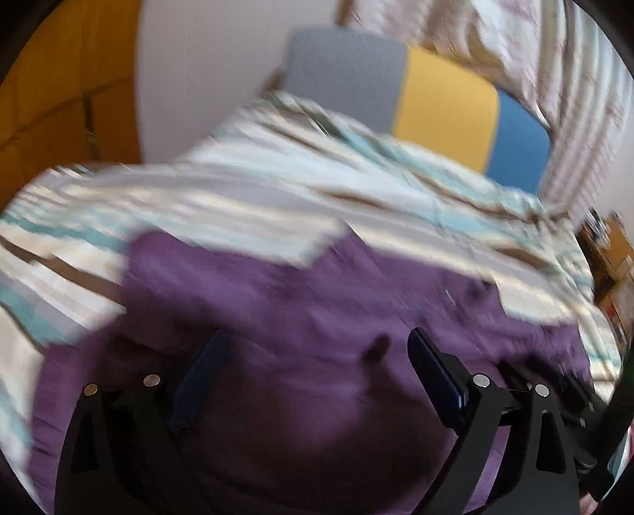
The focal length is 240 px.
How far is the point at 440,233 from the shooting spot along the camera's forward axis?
1.012 ft

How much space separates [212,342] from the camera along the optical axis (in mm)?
95

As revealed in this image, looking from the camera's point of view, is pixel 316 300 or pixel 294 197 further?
pixel 294 197

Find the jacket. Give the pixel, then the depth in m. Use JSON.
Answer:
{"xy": [317, 301], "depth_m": 0.161}

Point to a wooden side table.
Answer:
(610, 254)

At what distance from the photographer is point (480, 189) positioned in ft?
2.309

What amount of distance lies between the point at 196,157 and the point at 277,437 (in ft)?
1.317

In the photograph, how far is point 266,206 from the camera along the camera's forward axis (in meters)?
0.263

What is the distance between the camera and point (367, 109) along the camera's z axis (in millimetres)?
643

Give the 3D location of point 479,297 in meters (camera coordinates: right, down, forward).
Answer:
(0.163, 0.033, 0.205)

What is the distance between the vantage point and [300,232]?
240 millimetres

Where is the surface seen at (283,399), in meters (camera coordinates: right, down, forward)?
(-0.018, 0.075, 0.120)

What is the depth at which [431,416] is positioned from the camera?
0.117 meters

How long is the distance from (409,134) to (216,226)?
0.710 metres

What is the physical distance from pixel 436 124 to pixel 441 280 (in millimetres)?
699

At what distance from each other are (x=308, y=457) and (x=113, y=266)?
0.219 metres

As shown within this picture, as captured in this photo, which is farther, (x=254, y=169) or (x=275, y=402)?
(x=254, y=169)

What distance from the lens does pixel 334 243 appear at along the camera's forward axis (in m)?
0.207

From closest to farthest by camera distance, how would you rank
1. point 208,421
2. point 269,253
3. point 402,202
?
point 208,421, point 269,253, point 402,202
